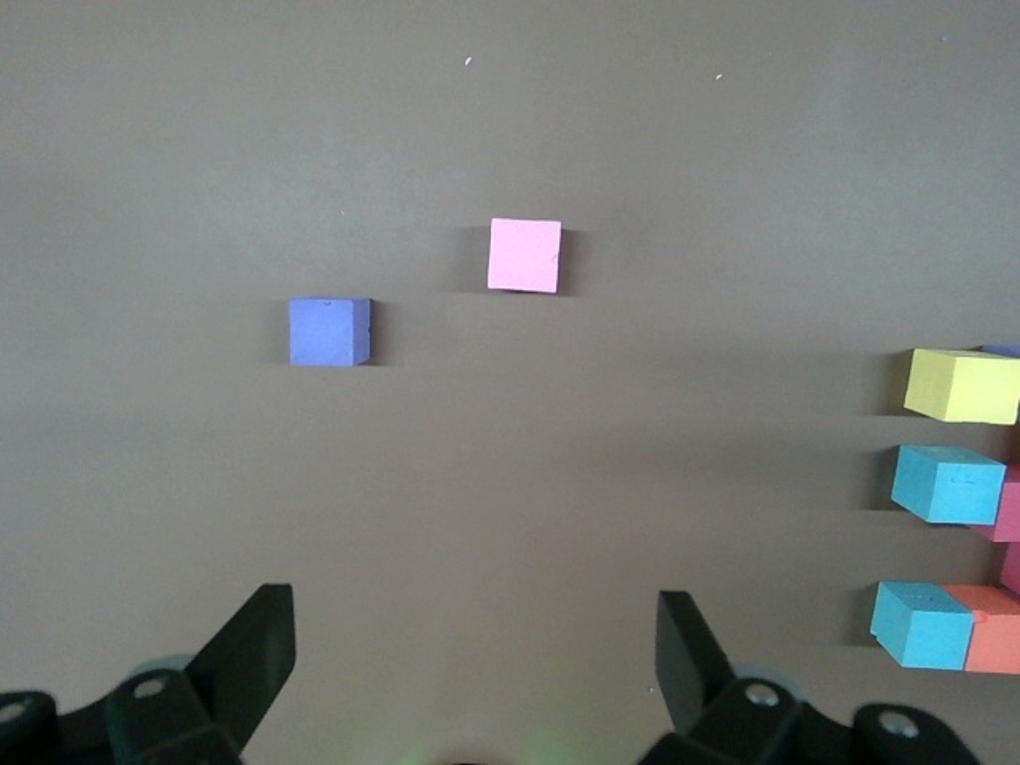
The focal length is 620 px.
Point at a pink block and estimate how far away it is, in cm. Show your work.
Location: (521, 246)
Edge pixels: (521, 291), (526, 221)
Apparent span = √((526 − 521)² + (291 − 221)²) = 70 px
Real span ≈ 5.9 cm
Distance = focal length × real span / apparent span = 620 × 5.9 / 70 = 52.3 cm
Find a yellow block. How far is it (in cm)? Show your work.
Location: (958, 386)
Edge pixels: (960, 422), (964, 350)
Apparent span = √((964 − 960)² + (422 − 350)²) = 72 px
Real span ≈ 6.4 cm
Distance = focal length × real span / apparent span = 620 × 6.4 / 72 = 55.1 cm
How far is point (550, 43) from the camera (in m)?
0.554
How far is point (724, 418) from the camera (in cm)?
61.4
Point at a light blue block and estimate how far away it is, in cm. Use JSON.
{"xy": [947, 485], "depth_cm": 56.0}
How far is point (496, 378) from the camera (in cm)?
61.4
